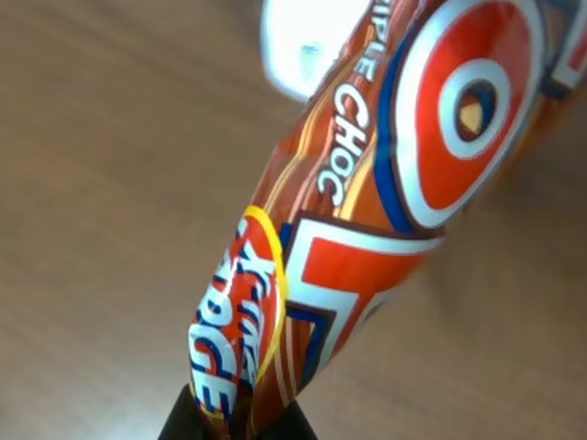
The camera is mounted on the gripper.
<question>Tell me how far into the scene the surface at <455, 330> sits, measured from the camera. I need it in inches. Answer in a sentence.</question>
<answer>The depth of the surface at <455, 330> is 9.3 inches.</answer>
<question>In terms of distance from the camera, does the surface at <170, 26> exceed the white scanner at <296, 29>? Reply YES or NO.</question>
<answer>YES</answer>
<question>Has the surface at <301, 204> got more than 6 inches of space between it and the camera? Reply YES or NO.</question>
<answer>NO</answer>
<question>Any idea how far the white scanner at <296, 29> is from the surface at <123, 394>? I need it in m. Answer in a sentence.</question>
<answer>From the white scanner at <296, 29> to the surface at <123, 394> it is 0.184 meters.</answer>
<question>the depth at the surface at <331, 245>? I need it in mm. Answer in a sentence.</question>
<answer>The range from the camera to the surface at <331, 245> is 66 millimeters.</answer>
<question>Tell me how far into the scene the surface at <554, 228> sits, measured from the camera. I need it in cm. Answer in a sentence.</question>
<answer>Seen from the camera, the surface at <554, 228> lies at a depth of 24.1 centimeters.</answer>
